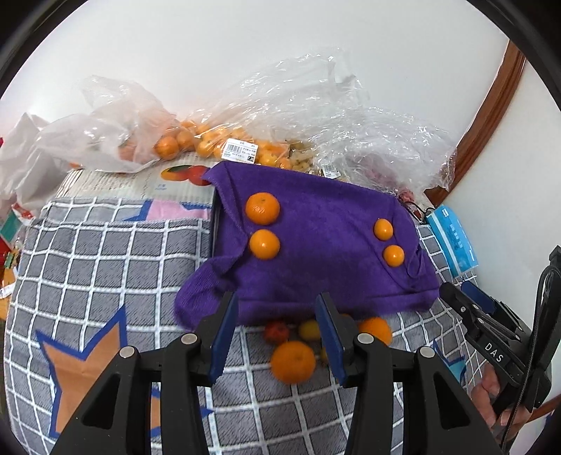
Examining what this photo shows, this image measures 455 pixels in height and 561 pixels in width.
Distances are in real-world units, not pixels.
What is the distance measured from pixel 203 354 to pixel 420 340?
0.298 metres

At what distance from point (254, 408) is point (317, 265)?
0.176 metres

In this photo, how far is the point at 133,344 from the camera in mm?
145

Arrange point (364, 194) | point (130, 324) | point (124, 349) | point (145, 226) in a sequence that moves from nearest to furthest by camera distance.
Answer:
point (124, 349), point (130, 324), point (145, 226), point (364, 194)

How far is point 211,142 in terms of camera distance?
0.316 metres

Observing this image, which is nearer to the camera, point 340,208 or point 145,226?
point 145,226

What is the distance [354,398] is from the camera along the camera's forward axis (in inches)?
6.76

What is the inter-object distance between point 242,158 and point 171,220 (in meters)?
0.153

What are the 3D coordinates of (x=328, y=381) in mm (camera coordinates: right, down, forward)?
(52, 140, 180)

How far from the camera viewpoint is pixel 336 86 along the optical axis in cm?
31.5

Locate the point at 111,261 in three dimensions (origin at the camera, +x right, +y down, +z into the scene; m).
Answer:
(-0.180, 0.021, 0.184)

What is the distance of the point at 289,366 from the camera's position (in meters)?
0.160

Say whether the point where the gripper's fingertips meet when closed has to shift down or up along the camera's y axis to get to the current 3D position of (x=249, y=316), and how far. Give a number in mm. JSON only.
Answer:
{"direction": "down", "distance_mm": 29}

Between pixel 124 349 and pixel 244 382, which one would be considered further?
pixel 244 382

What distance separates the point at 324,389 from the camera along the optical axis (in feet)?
0.571

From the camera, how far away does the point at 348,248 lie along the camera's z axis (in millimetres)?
292

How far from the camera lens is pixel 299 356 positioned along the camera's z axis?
0.542 feet

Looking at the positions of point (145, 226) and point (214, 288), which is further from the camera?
point (145, 226)

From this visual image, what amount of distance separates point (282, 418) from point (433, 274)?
29.5 centimetres

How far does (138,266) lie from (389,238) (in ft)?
1.144

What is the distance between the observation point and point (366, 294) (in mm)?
255

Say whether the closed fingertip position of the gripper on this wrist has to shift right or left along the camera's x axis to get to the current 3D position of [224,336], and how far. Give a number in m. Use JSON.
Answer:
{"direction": "left", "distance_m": 0.022}

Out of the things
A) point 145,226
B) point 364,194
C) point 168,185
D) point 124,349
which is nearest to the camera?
point 124,349

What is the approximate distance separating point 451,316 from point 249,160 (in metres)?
0.428

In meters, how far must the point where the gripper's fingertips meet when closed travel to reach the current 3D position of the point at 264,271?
0.103

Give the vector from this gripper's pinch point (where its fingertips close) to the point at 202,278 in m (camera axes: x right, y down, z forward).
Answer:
(-0.060, -0.006, 0.034)

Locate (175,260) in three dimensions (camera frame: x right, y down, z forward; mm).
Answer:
(-105, 19, 206)
